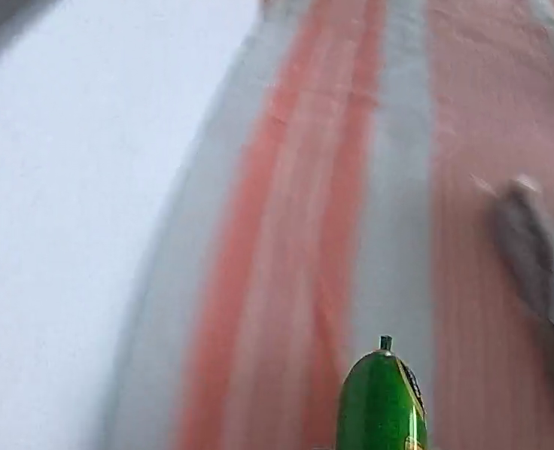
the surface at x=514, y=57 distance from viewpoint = 0.25 m.
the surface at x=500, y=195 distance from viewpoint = 0.17 m.
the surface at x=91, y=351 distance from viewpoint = 0.13 m.
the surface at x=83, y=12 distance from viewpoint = 0.11 m.
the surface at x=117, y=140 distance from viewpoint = 0.14 m.
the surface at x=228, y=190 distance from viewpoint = 0.19 m.
